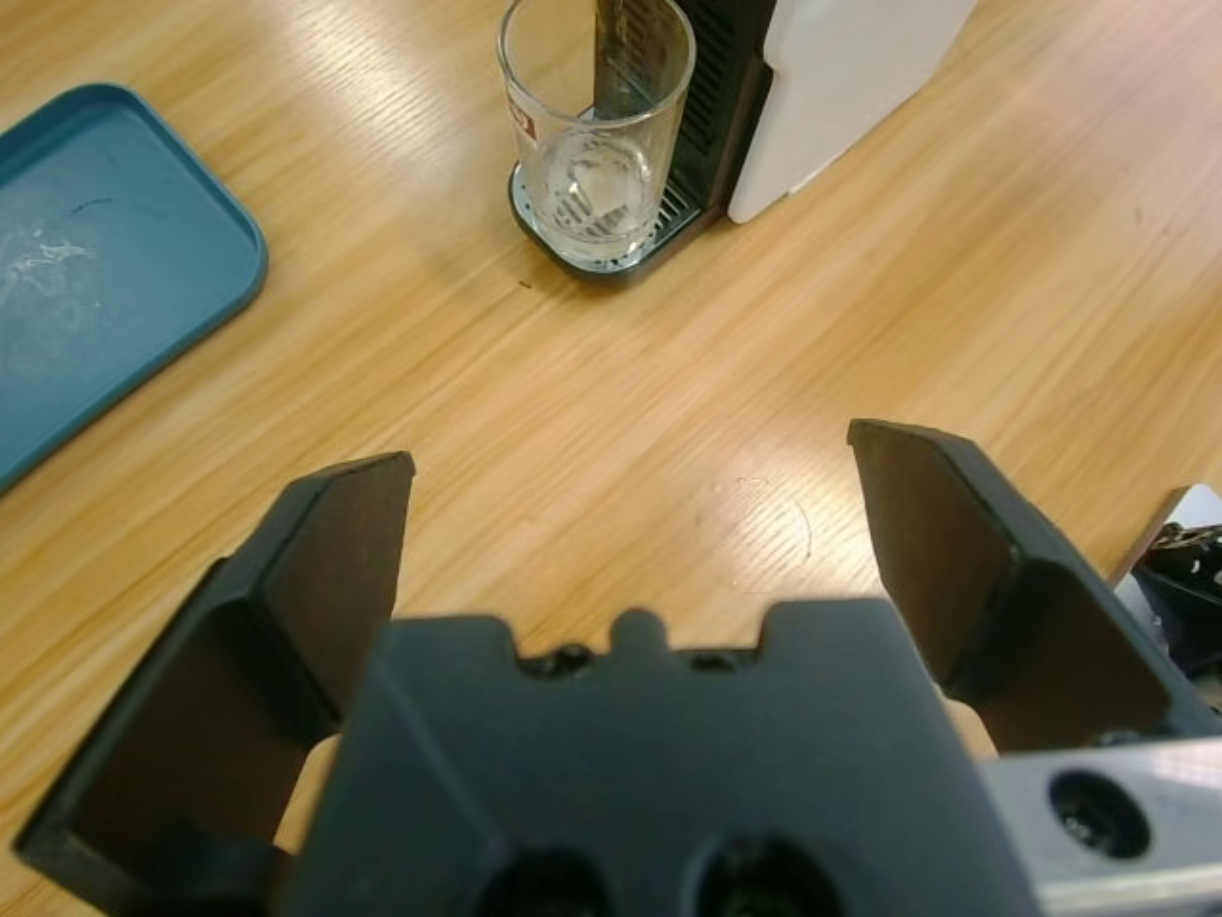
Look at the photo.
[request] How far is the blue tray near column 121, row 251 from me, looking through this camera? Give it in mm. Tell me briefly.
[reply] Roughly 285 mm.
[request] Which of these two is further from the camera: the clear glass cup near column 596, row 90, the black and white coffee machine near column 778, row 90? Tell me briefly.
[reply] The clear glass cup is farther.
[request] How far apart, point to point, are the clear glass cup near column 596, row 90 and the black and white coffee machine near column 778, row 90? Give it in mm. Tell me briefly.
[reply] roughly 101 mm
